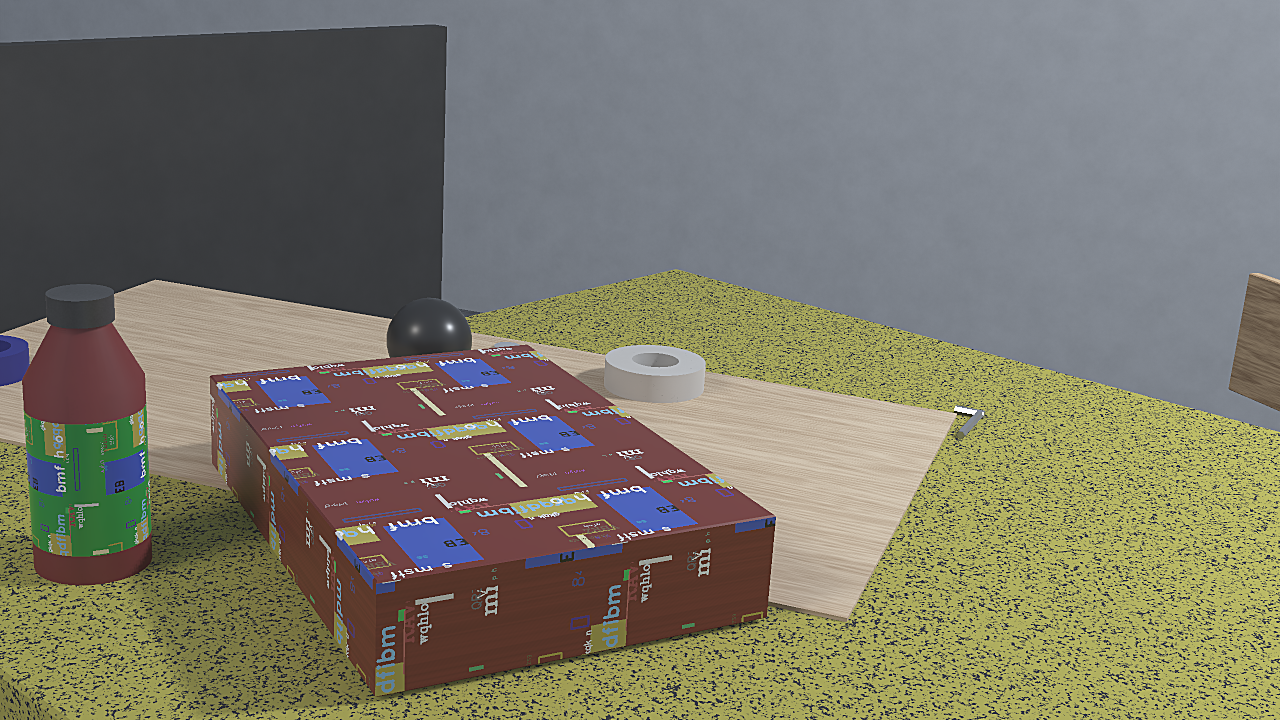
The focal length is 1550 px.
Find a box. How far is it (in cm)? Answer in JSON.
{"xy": [482, 513], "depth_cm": 70.3}
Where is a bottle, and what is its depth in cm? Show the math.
Pixel: (86, 444)
Opposite edges: (78, 284), (93, 584)
Span in the image = sqrt((93 - 78)^2 + (584 - 284)^2) = 300 px
Physical span: about 14.2 cm
Depth = focal length * physical span / span in the image = 1550 * 14.2 / 300 = 73.4 cm
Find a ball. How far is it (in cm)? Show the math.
Pixel: (428, 329)
Opposite edges: (388, 329), (467, 322)
Span in the image = sqrt((467 - 388)^2 + (329 - 322)^2) = 79 px
Physical span: about 5.2 cm
Depth = focal length * physical span / span in the image = 1550 * 5.2 / 79 = 102.0 cm
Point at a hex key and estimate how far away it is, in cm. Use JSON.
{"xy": [971, 422], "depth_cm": 101.7}
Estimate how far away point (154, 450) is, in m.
0.895
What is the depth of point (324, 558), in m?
0.694
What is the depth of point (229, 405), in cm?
82.8
